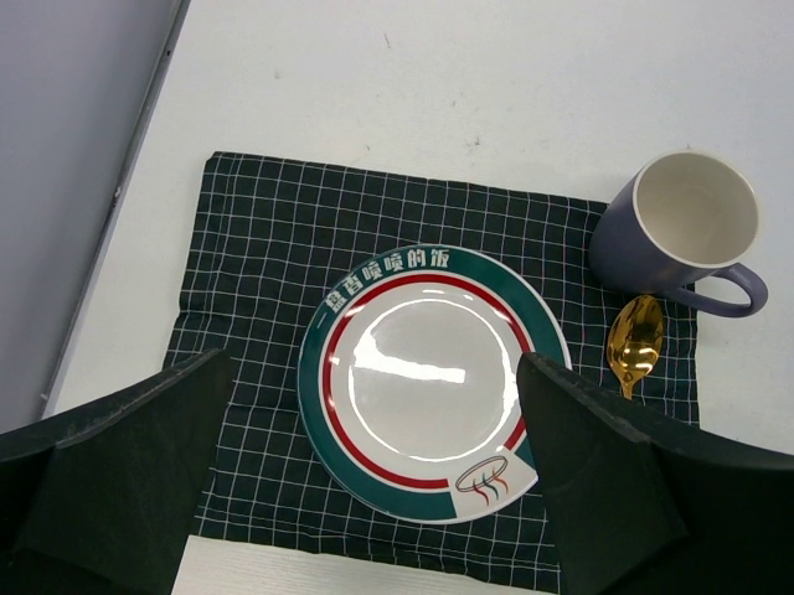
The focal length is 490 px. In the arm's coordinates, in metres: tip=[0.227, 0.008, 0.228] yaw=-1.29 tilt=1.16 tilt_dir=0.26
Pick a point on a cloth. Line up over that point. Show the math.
Cloth: pixel (285, 226)
Where the gripper would land: (376, 408)
Offset right in the picture ≈ -0.074 m
Offset up in the picture ≈ 0.142 m
Picture right, in the arm's axes = (cos(yaw), sin(yaw)) = (cos(-1.29), sin(-1.29)) = (0.277, -0.961)
Picture up, in the arm's axes = (-sin(yaw), cos(yaw)) = (0.961, 0.277)
Move = offset right × picture right + offset up × picture up = -0.074 × (0.277, -0.961) + 0.142 × (0.961, 0.277) = (0.116, 0.110) m
Target = tip + move = (0.227, 0.008) + (0.116, 0.110) = (0.343, 0.118) m
Length of the move = √(0.116² + 0.110²) = 0.160 m
Lined up to begin with (within 0.02 m)? 0.160 ≥ 0.02, so no
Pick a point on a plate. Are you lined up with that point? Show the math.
Plate: pixel (414, 343)
Where the gripper would land: (376, 408)
Offset right in the picture ≈ 0.028 m
Offset up in the picture ≈ 0.048 m
Picture right, in the arm's axes = (cos(yaw), sin(yaw)) = (cos(-1.29), sin(-1.29)) = (0.277, -0.961)
Picture up, in the arm's axes = (-sin(yaw), cos(yaw)) = (0.961, 0.277)
Move = offset right × picture right + offset up × picture up = 0.028 × (0.277, -0.961) + 0.048 × (0.961, 0.277) = (0.054, -0.014) m
Target = tip + move = (0.227, 0.008) + (0.054, -0.014) = (0.281, -0.006) m
Length of the move = √(0.054² + (-0.014)²) = 0.056 m
Lined up (within 0.02 m)? 0.056 ≥ 0.02, so no
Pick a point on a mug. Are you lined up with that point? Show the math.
Mug: pixel (679, 226)
Where the gripper would land: (376, 408)
Offset right in the picture ≈ 0.212 m
Offset up in the picture ≈ 0.123 m
Picture right, in the arm's axes = (cos(yaw), sin(yaw)) = (cos(-1.29), sin(-1.29)) = (0.277, -0.961)
Picture up, in the arm's axes = (-sin(yaw), cos(yaw)) = (0.961, 0.277)
Move = offset right × picture right + offset up × picture up = 0.212 × (0.277, -0.961) + 0.123 × (0.961, 0.277) = (0.177, -0.170) m
Target = tip + move = (0.227, 0.008) + (0.177, -0.170) = (0.404, -0.162) m
Length of the move = √(0.177² + (-0.170)²) = 0.245 m
Lined up (within 0.02 m)? 0.245 ≥ 0.02, so no
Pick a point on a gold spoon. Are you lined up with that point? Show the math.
Gold spoon: pixel (638, 329)
Where the gripper would land: (376, 408)
Offset right in the picture ≈ 0.192 m
Offset up in the picture ≈ 0.057 m
Picture right, in the arm's axes = (cos(yaw), sin(yaw)) = (cos(-1.29), sin(-1.29)) = (0.277, -0.961)
Picture up, in the arm's axes = (-sin(yaw), cos(yaw)) = (0.961, 0.277)
Move = offset right × picture right + offset up × picture up = 0.192 × (0.277, -0.961) + 0.057 × (0.961, 0.277) = (0.108, -0.169) m
Target = tip + move = (0.227, 0.008) + (0.108, -0.169) = (0.335, -0.161) m
Length of the move = √(0.108² + (-0.169)²) = 0.201 m
Lined up (within 0.02 m)? 0.201 ≥ 0.02, so no
